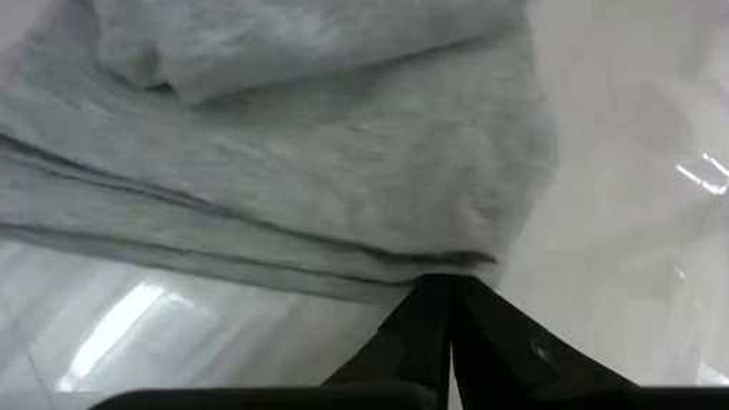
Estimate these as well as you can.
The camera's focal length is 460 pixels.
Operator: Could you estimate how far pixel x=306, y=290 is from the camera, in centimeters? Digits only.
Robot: 10.3
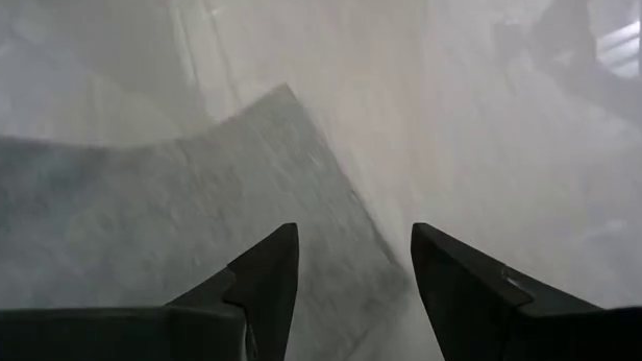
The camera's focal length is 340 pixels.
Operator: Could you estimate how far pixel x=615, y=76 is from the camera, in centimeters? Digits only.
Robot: 13.1
